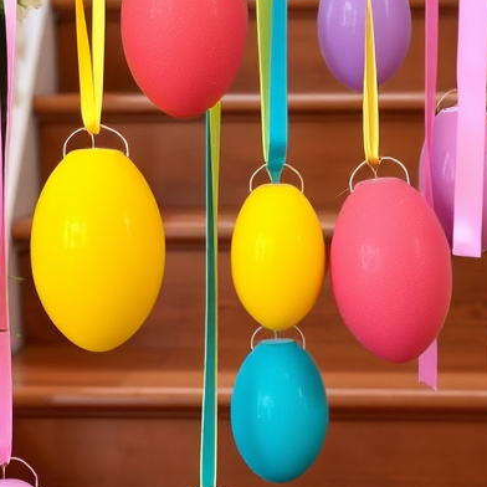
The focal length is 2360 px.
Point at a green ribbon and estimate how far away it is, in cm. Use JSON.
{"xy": [211, 231], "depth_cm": 205.2}
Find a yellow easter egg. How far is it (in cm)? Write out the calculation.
Pixel: (97, 247)
Opposite edges: (95, 145), (101, 349)
Size in pixels = sqrt((101 - 95)^2 + (349 - 145)^2) = 204 px
Actual size: about 15.7 cm
Distance from the camera = focal length * actual size / size in pixels = 2360 * 15.7 / 204 = 181.6 cm
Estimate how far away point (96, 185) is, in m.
1.819
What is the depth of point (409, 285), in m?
1.880
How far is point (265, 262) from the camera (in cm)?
189.7
